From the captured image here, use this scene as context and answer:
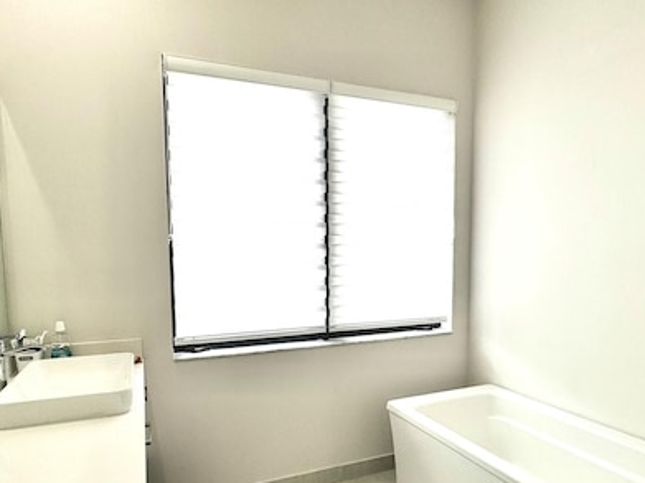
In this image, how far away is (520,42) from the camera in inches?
101

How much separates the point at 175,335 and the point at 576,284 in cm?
207

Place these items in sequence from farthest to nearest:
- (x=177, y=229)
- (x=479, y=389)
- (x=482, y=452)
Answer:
(x=479, y=389)
(x=177, y=229)
(x=482, y=452)

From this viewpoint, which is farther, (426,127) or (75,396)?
(426,127)

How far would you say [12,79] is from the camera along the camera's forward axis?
1.89m

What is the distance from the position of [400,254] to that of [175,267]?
4.44ft

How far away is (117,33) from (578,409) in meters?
2.91

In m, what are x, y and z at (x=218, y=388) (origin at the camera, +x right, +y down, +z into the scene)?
(-0.55, 0.79, 2.15)

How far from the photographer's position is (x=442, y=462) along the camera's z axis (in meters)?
1.91

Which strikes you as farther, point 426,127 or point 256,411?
point 426,127

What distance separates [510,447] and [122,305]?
2.25 m

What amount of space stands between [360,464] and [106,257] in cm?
187

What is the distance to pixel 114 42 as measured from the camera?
2.04 metres

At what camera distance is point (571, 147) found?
224 centimetres

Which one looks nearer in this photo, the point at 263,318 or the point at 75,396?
the point at 75,396

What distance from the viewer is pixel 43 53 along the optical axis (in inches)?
76.2

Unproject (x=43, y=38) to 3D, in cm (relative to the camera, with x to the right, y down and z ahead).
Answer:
(-123, -88, 194)

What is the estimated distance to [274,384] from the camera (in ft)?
7.45

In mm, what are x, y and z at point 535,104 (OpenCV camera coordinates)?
(1168, -733, 2449)

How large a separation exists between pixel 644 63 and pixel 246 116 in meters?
1.82

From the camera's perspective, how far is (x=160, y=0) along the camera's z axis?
2131mm

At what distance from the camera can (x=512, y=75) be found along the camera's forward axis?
2.61 metres

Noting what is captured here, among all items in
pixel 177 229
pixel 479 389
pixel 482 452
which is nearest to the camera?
pixel 482 452
